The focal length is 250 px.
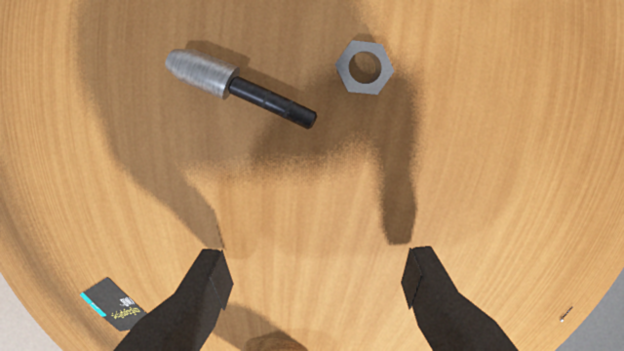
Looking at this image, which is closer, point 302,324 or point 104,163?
point 104,163

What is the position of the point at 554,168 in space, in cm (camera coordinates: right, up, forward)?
(12.8, 0.4, 9.1)

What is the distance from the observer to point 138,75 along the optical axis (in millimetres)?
79

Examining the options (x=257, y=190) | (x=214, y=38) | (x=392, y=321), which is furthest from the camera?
(x=392, y=321)

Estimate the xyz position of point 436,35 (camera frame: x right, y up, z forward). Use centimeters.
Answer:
(4.4, 4.9, 7.3)

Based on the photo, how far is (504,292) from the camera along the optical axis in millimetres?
130

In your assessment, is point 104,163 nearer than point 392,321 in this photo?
Yes

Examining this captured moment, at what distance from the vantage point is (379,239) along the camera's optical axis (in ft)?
0.35

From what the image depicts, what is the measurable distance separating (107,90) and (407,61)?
121mm

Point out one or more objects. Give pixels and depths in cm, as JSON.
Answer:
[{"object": "nut", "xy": [379, 62], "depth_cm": 7.2}, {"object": "plug", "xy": [227, 81], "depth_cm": 7.1}, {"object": "card", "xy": [113, 304], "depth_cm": 14.4}]

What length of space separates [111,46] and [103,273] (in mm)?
150

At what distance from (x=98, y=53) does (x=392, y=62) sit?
12.0 centimetres

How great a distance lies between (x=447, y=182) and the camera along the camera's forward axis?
3.77 inches

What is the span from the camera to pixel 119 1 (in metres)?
0.07

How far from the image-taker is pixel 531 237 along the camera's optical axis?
11.0 cm

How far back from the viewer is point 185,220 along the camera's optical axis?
0.346ft

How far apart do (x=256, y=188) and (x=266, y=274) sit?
4.8 centimetres

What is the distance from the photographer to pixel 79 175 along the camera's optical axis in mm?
98
